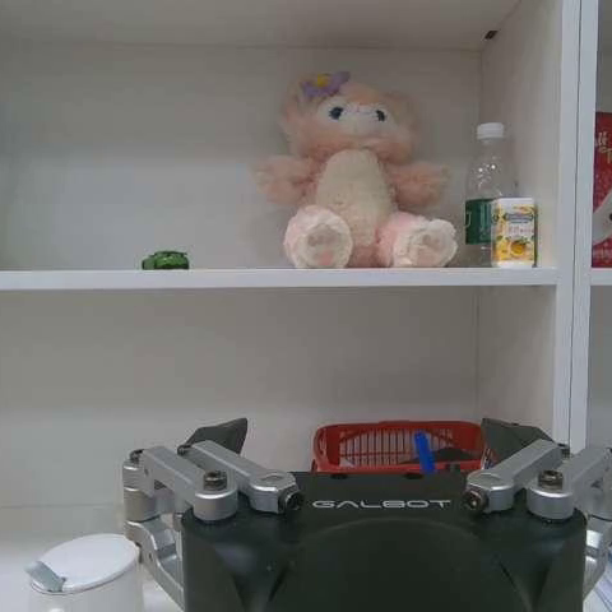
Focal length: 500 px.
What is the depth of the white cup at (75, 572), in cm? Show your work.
Actual size ≈ 9.0 cm
Edges: (27, 572), (140, 572)
Size in pixels = 140 − 27 = 113 px
Distance = focal length × actual size ÷ size in pixels = 500 × 9.0 ÷ 113 = 39.8 cm
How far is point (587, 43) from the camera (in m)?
0.515
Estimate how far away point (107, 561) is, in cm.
43.1
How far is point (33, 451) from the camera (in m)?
0.742
